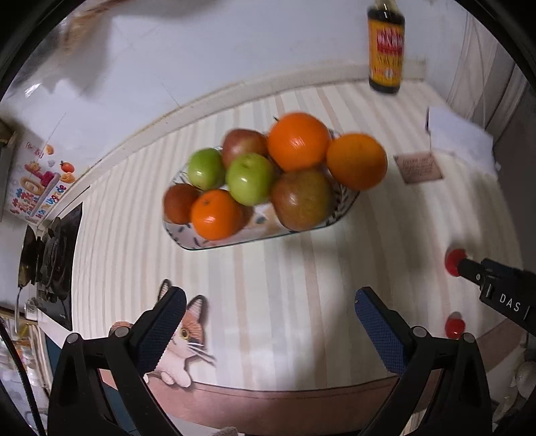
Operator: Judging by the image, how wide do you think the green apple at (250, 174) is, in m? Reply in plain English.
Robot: The width of the green apple at (250, 174) is 0.048 m.
